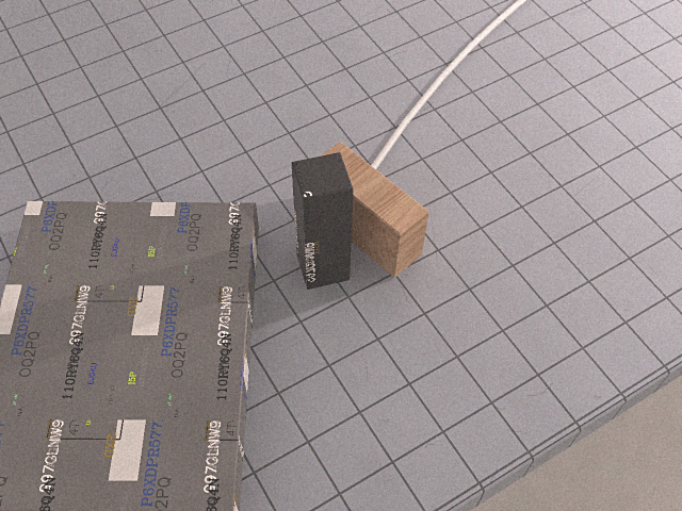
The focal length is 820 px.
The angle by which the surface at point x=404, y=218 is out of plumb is 90°.
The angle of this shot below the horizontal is 57°.
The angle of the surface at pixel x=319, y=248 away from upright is 0°.
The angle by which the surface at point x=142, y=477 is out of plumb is 90°.
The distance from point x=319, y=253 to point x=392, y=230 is 4 cm.
